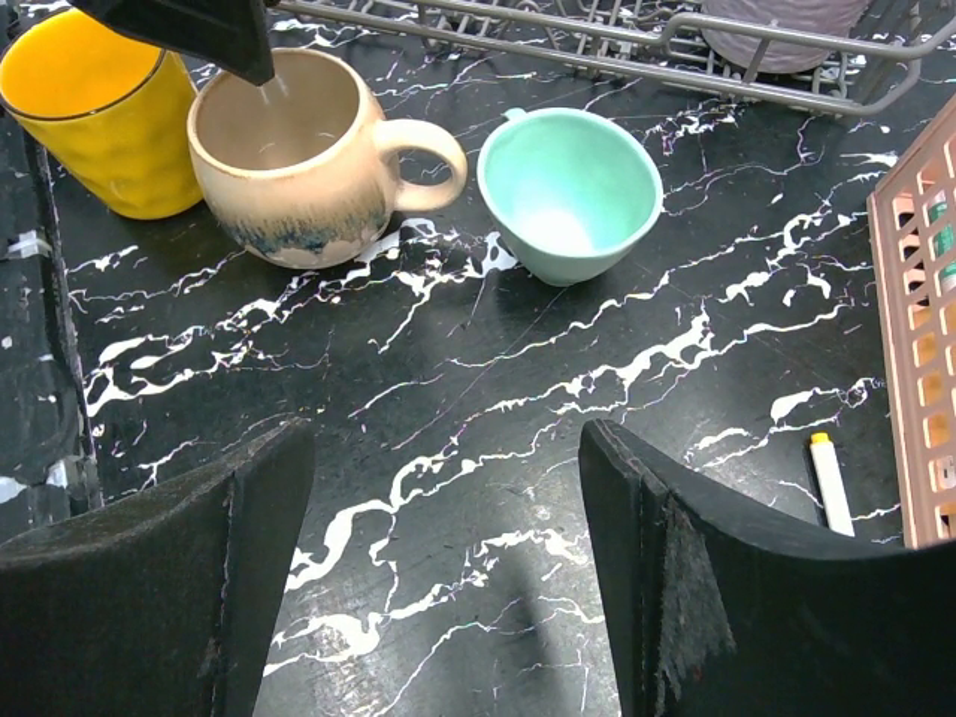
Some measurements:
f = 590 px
> If a laser dot intended for the yellow cup at (x=61, y=81) fell on the cream ceramic mug, would the dot be off to the left or right of where it should be?
[A] left
[B] right
B
> Suppose a hand presses on the camera-view right side of the cream ceramic mug and shoves it sideways; will the cream ceramic mug go toward the gripper or away from the gripper?
[A] toward the gripper
[B] away from the gripper
B
> Does a push to the right in the image carry the yellow cup at (x=61, y=81) away from or toward the pale teal ceramic cup at (x=569, y=185)?
[A] toward
[B] away from
A
